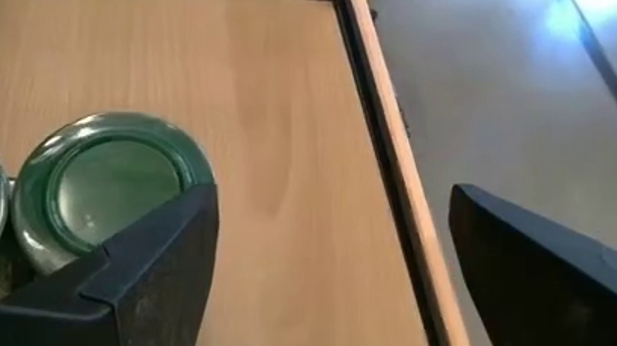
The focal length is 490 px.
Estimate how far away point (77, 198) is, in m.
0.11
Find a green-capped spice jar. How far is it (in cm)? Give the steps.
Location: (118, 162)
Opposite edges: (14, 224), (180, 131)
Apparent size = sqrt((180 - 14)^2 + (224 - 131)^2) = 190 px
Real size ≈ 4.2 cm
Depth = focal length * real size / apparent size = 490 * 4.2 / 190 = 10.8 cm
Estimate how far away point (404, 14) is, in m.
1.64
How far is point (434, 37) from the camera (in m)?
1.61
